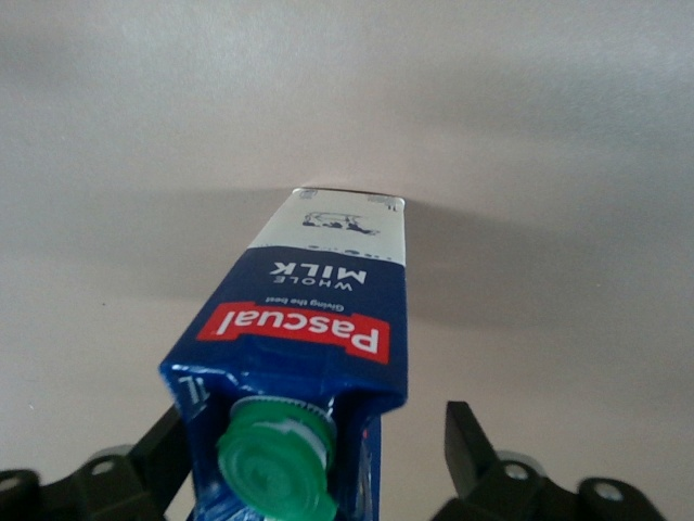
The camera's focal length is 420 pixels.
The depth of the milk at 315,315 is 12.9 centimetres.
The point at 541,484 appears at a camera distance of 10.1 centimetres.
Of the point at 349,379 and the point at 618,238, the camera is farther from the point at 618,238.
Measured from the camera, the point at 53,233 is 30.4 centimetres away.
The range from the camera to the point at 558,101 is 24.1 centimetres.
Depth comparison of the point at 75,434 and the point at 115,183: the farther is the point at 75,434.
